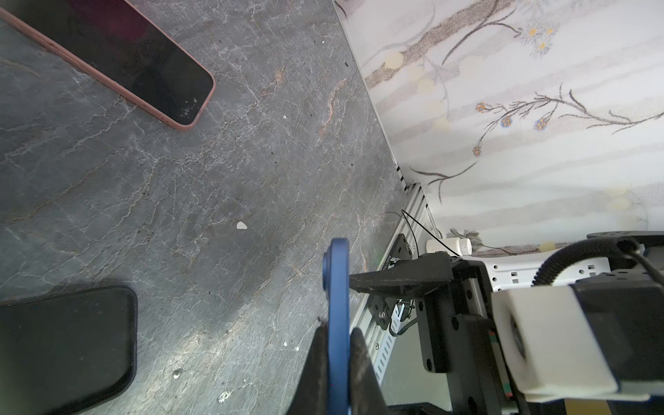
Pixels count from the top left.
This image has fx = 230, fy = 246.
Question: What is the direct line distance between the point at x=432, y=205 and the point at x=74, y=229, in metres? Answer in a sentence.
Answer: Taking depth into account, the point at x=432, y=205 and the point at x=74, y=229 are 0.737 meters apart.

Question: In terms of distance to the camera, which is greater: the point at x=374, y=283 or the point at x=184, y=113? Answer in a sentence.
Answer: Of the point at x=374, y=283 and the point at x=184, y=113, the camera is farther from the point at x=184, y=113.

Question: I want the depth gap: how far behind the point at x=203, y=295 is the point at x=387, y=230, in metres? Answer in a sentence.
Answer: Depth-wise, the point at x=387, y=230 exceeds the point at x=203, y=295 by 0.294 meters.

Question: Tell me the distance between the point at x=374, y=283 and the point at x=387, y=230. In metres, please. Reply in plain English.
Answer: Straight-line distance, the point at x=374, y=283 to the point at x=387, y=230: 0.361 meters.

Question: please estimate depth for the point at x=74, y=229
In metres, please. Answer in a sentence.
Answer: The point at x=74, y=229 lies at roughly 0.169 meters from the camera.

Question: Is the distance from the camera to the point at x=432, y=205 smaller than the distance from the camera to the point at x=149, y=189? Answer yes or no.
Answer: No.

